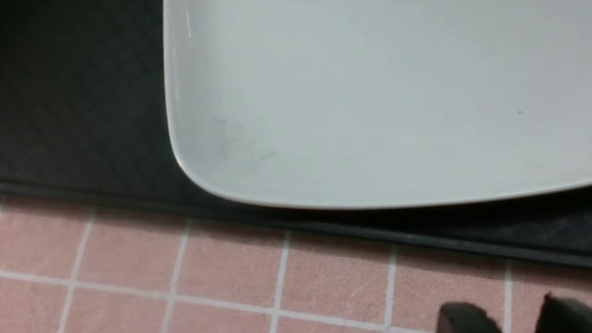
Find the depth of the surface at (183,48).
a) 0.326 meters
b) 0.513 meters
a
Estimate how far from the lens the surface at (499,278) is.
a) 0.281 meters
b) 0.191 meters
a
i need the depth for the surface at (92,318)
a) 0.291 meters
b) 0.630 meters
a
